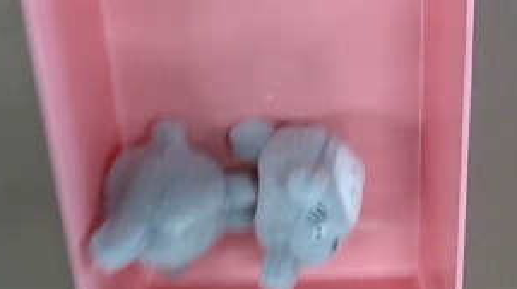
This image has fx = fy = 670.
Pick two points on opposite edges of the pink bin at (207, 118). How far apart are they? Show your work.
Physical size ≈ 24.3 cm
Opposite edges: (44, 125), (470, 107)
Size in pixels = √((470 − 44)² + (125 − 107)²) = 426 px
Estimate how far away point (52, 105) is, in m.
0.38
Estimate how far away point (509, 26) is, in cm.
45.6
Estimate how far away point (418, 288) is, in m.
0.51
